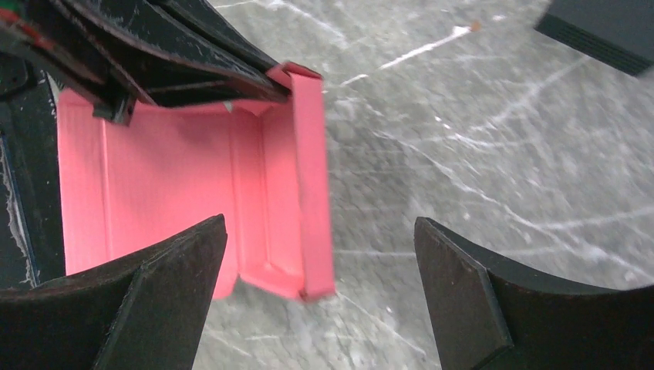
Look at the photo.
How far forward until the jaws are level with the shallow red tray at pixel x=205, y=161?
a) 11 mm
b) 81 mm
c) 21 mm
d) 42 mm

b

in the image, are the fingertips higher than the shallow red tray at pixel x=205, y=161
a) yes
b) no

b

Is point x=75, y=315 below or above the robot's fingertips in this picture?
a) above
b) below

b

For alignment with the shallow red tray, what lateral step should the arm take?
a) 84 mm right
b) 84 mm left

b

